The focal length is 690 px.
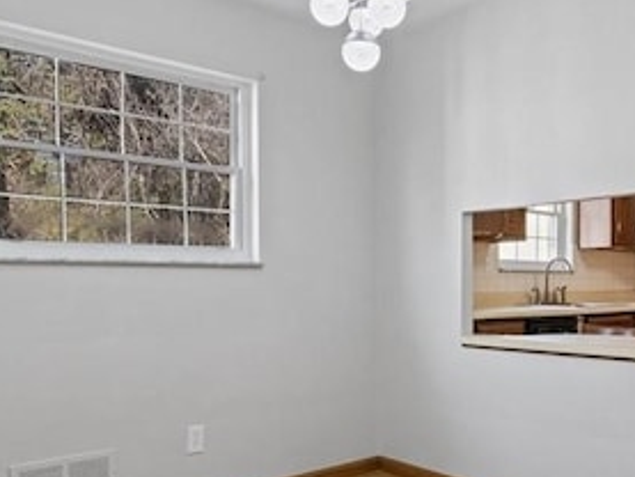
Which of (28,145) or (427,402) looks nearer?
(28,145)

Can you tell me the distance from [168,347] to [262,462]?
0.87 m

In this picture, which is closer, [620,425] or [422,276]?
[620,425]

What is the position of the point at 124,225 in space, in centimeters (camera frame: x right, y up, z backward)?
(-93, 5, -360)

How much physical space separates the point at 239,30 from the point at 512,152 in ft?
5.36

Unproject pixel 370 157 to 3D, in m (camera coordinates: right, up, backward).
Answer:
(0.36, 0.52, -4.49)

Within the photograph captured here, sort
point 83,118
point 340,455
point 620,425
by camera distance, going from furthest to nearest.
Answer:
point 340,455 > point 83,118 > point 620,425

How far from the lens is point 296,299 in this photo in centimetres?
409

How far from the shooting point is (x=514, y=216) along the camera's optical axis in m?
4.78

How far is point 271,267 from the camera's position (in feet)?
13.1

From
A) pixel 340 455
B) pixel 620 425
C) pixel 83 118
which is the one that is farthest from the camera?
pixel 340 455

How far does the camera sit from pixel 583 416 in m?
3.15

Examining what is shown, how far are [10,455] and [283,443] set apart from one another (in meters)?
1.41

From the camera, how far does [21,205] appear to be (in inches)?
132

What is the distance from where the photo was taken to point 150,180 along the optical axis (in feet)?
12.2

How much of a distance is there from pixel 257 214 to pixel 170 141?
1.94ft

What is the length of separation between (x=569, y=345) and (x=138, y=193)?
2.30m

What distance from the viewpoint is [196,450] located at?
3.65 metres

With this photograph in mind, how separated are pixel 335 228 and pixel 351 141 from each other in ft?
1.88

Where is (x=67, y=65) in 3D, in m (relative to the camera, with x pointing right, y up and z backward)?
(-1.14, 0.80, -3.50)

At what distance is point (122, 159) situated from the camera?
360 centimetres

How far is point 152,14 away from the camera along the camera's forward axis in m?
3.67

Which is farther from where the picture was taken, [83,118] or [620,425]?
[83,118]
